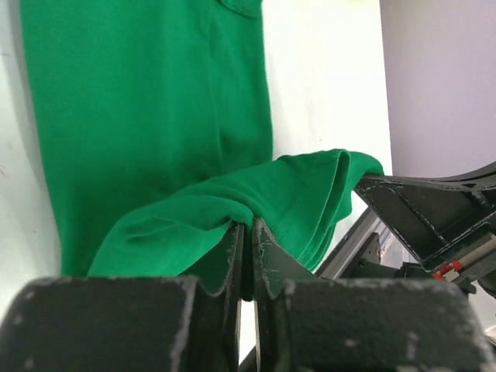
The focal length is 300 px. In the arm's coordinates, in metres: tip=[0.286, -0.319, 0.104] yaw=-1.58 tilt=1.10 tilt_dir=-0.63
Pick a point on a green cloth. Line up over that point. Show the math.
Green cloth: pixel (232, 208)
Where the gripper would land: (150, 209)
Error right in the image: about -0.009 m (as if seen from straight overhead; perspective puts the point's pixel right of the landing spot)
Error up in the image: about 0.009 m
Image right, in the arm's axes = (cos(yaw), sin(yaw)) = (cos(-1.58), sin(-1.58)) = (-0.009, -1.000)
Image up, in the arm's axes = (-sin(yaw), cos(yaw)) = (1.000, -0.009)
Move = error right * image right + error up * image up = -0.009 * (-0.009, -1.000) + 0.009 * (1.000, -0.009) = (0.009, 0.009) m
Target = tip + move = (0.286, -0.319) + (0.009, 0.009) = (0.295, -0.310) m
Length of the move = sqrt(0.009^2 + 0.009^2) = 0.013 m
Lined up before the move (within 0.02 m)? 0.013 < 0.02, so yes
